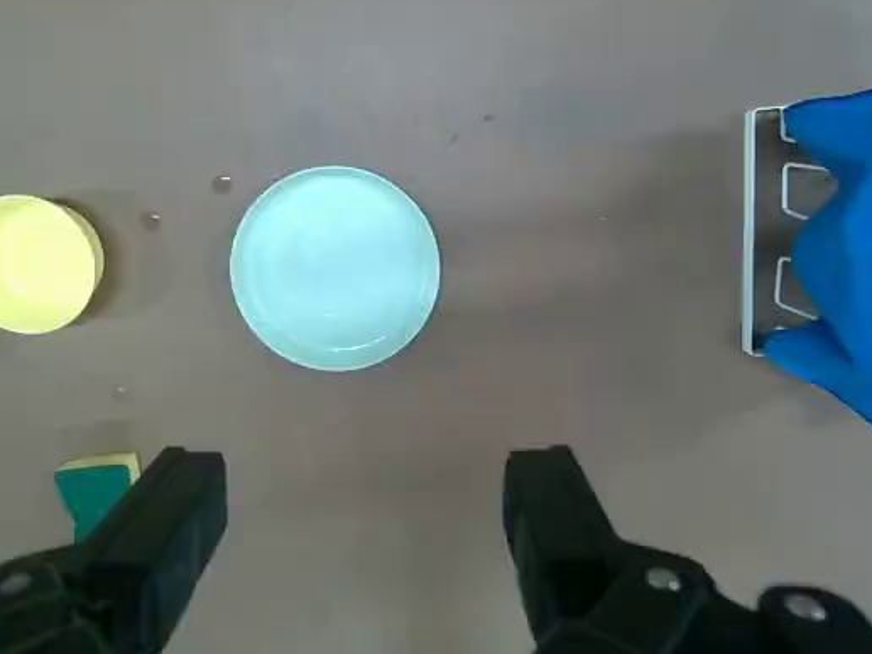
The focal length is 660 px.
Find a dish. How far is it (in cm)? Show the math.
Pixel: (26, 264)
Opposite edges: (28, 195), (28, 333)
Span in pixels = 333 - 195 = 138 px
Real span ≈ 12.5 cm
Depth = focal length × real span / span in pixels = 660 × 12.5 / 138 = 59.8 cm
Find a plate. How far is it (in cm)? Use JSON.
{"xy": [335, 267], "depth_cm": 59.1}
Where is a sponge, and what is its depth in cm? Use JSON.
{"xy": [95, 492], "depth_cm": 60.1}
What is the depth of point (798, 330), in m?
0.54
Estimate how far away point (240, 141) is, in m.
0.57
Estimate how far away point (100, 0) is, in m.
0.55
